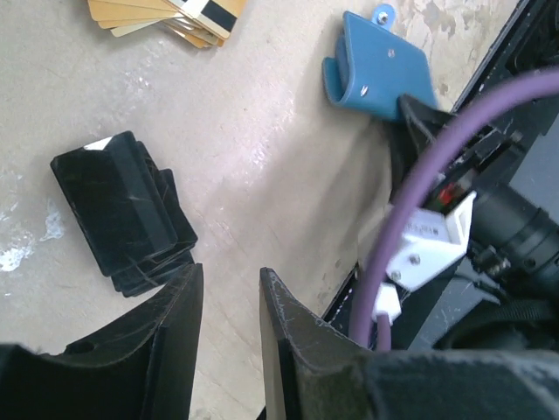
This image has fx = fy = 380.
### Judging from the image, how far is the spot at pixel 452,136 from the spot at pixel 118,157, in metres? Round it. Number only.
0.22

### Judging from the image, how far is the spot at pixel 241,317 from the spot at pixel 185,33, in metres? Round it. Number only.
0.24

### Judging from the image, how far is the spot at pixel 191,350 from the spot at pixel 155,25, in metres? Round it. Number only.
0.25

### Depth reading at the spot at pixel 191,350, in metres? Round it. Number only.
0.11

